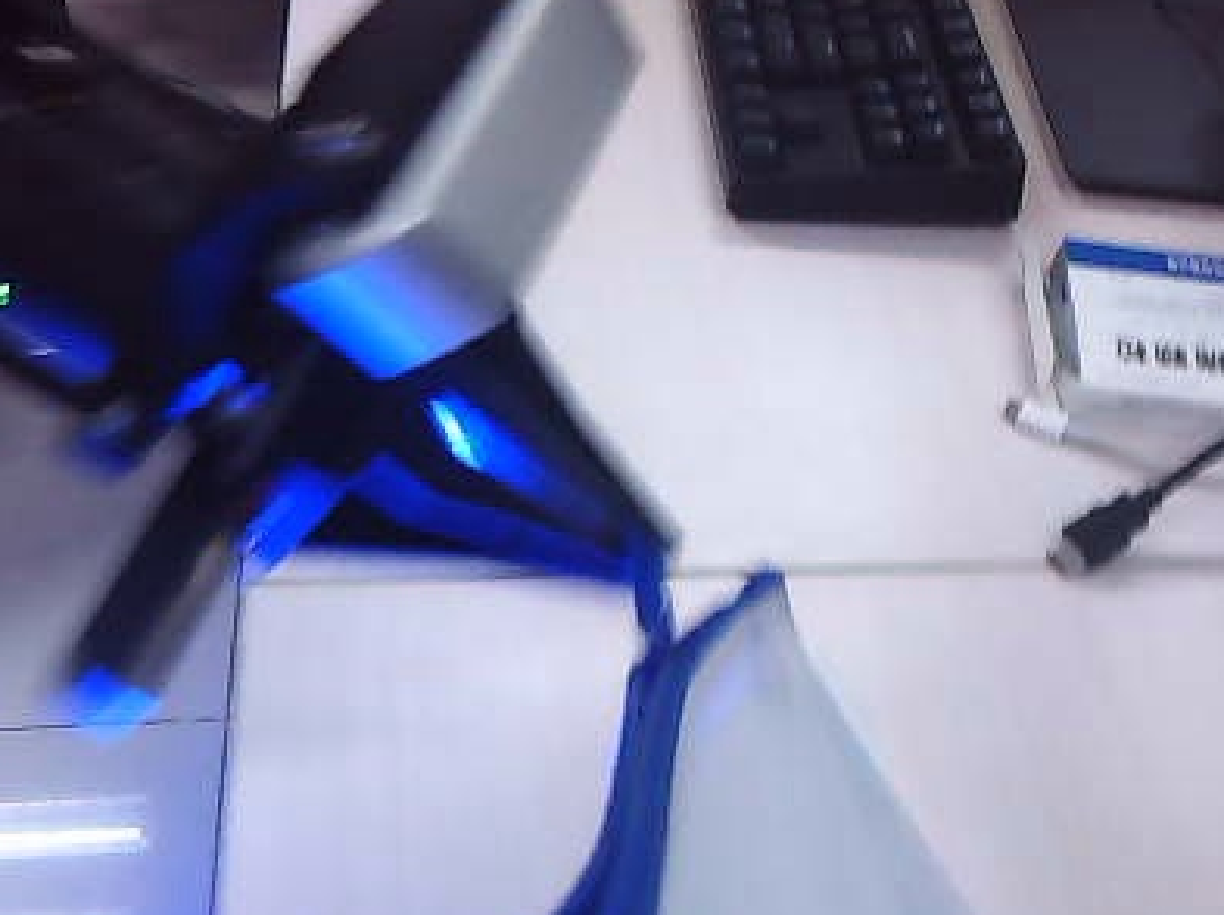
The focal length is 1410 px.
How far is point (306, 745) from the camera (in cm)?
45.2
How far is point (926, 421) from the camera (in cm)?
57.9
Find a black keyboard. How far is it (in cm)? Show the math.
Location: (858, 110)
Edges: (705, 66), (988, 66)
Size in pixels = 988 - 705 = 283 px
True size ≈ 13.3 cm
Distance = focal length × true size / size in pixels = 1410 × 13.3 / 283 = 66.3 cm
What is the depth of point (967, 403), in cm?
58.9
